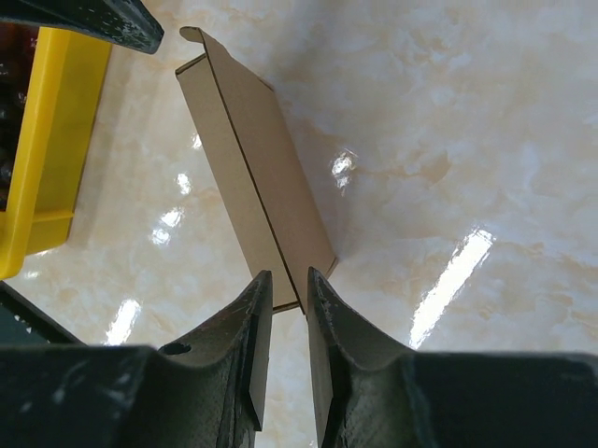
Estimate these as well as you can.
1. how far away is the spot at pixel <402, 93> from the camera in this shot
Looks like 9.1 in.
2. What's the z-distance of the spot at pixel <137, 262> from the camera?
I'd say 11.7 in.
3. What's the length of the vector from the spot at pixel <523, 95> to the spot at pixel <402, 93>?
I get 2.8 in.
